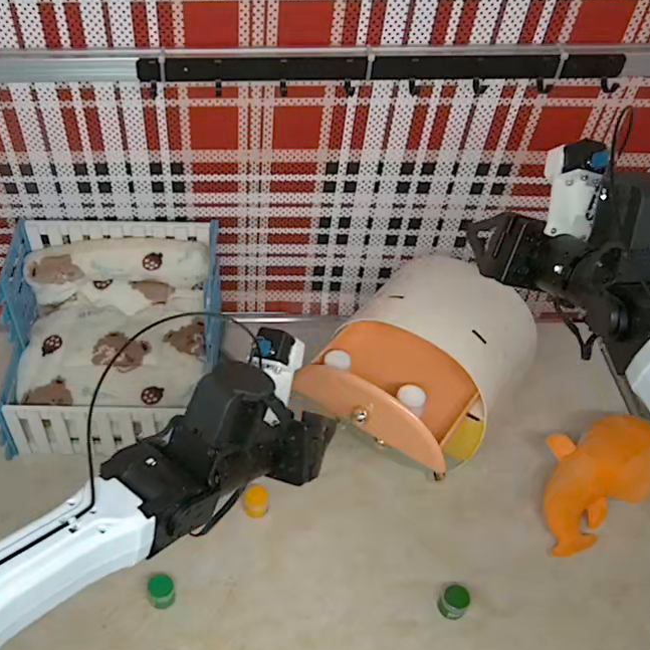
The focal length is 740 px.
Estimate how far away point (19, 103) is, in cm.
98.2
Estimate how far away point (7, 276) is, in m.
1.033
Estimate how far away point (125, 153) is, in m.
1.050
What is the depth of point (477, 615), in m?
0.914
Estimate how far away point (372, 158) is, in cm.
105.6
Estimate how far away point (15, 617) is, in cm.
48.8
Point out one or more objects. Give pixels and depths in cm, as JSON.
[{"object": "black hook rail", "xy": [152, 72], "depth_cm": 89.8}, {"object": "green paint can", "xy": [455, 603], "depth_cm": 89.7}]
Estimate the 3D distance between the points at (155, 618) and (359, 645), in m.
0.252
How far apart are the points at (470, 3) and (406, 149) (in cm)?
21.0
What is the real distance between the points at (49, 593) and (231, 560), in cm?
49.1
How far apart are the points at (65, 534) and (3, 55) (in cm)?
67.7
